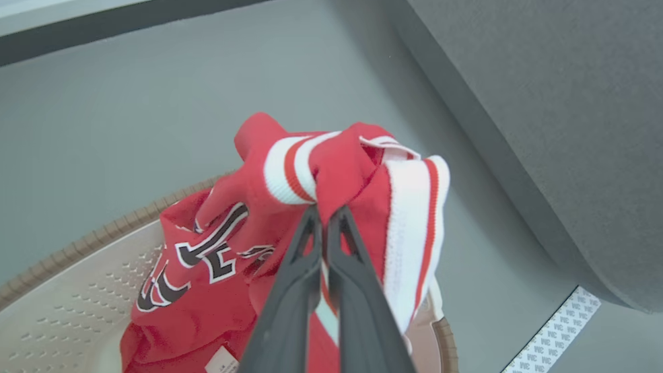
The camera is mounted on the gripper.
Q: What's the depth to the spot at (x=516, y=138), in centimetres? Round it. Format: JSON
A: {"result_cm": 37}
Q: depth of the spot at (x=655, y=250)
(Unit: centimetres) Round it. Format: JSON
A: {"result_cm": 29}
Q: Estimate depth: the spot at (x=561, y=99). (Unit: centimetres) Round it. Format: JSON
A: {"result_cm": 32}
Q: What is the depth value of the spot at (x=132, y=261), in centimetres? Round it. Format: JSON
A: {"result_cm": 24}
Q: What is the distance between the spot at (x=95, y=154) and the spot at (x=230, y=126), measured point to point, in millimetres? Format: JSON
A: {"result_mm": 150}
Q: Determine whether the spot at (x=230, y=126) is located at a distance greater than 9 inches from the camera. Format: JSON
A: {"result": true}
